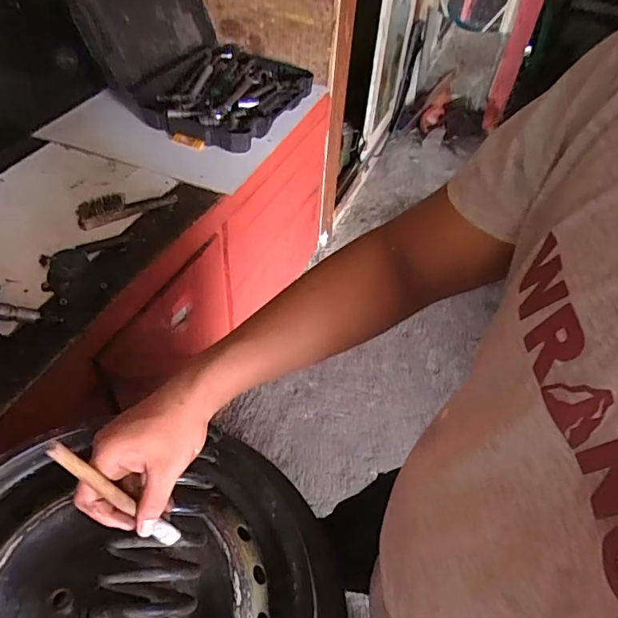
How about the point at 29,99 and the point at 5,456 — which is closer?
the point at 5,456

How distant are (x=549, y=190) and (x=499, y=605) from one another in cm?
23.2

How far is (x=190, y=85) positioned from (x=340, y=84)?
501 mm

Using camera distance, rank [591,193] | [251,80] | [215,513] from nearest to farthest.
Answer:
[591,193], [215,513], [251,80]

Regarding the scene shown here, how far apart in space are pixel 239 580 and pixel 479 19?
256.8 centimetres

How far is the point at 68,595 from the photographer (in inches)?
18.43

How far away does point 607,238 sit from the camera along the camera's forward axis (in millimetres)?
232

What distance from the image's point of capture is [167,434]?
1.235 ft

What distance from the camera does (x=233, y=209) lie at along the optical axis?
47.66 inches

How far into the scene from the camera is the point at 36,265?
0.917 m

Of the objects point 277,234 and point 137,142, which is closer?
point 137,142

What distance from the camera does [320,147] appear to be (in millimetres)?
1617

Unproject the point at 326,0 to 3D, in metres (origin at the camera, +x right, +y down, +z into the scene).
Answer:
(0.043, -0.818, 1.364)

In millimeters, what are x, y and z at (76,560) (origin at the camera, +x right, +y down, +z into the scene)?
(-237, 257, 483)

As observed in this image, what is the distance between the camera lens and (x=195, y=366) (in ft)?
1.314

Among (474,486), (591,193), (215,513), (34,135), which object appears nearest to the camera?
(591,193)

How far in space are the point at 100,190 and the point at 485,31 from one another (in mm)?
2021

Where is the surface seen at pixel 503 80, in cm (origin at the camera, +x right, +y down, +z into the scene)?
(91.5, -107.3, 243.6)

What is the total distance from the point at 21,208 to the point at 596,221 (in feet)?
3.519

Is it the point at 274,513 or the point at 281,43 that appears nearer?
the point at 274,513

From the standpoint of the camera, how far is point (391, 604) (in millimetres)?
371

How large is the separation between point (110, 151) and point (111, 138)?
0.037 metres

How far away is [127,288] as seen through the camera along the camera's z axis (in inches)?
36.49
